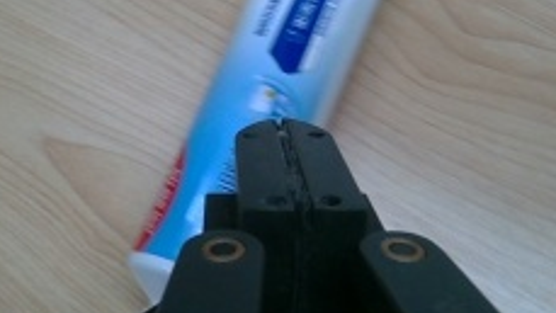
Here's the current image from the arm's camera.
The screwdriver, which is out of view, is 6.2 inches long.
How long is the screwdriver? The screwdriver is 6.2 inches long.
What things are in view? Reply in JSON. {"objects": ["blue, white and red tube", "black gripper", "wood-grain surface"]}
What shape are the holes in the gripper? Round
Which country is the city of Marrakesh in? Marrakesh is in Morocco.
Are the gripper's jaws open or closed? Closed
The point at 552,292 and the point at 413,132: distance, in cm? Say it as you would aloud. six centimetres
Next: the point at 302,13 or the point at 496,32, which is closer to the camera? the point at 302,13
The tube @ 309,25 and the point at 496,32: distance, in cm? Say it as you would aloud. eight centimetres
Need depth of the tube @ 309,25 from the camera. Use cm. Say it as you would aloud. seventeen centimetres
